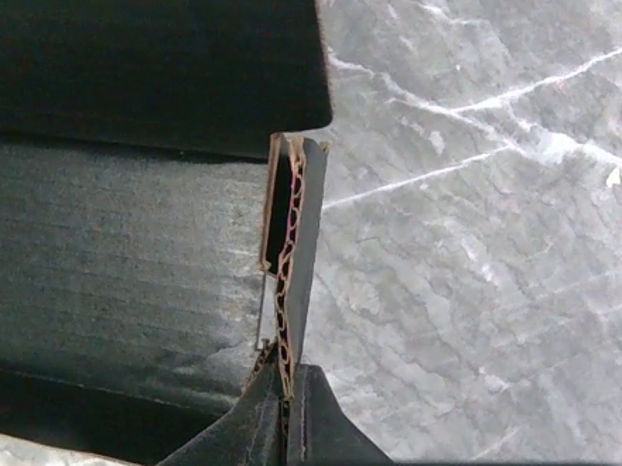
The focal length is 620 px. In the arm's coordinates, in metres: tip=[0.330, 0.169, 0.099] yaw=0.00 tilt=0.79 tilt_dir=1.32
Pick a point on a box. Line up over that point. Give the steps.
Box: pixel (12, 233)
Going straight down, the gripper lands at: (265, 345)
Offset right in the picture ~ -0.077 m
Offset up in the picture ~ 0.034 m
Picture right, in the arm's axes = (cos(yaw), sin(yaw)) = (cos(0.00), sin(0.00)) = (1.000, 0.000)
Picture up, in the arm's axes = (-sin(yaw), cos(yaw)) = (0.000, 1.000)
Move = offset right * picture right + offset up * picture up = -0.077 * (1.000, 0.000) + 0.034 * (0.000, 1.000) = (-0.077, 0.034) m
Target = tip + move = (0.330, 0.169) + (-0.077, 0.034) = (0.253, 0.203) m
Distance to move = sqrt((-0.077)**2 + 0.034**2) = 0.084 m
Lined up already (within 0.02 m)? 0.084 >= 0.02, so no
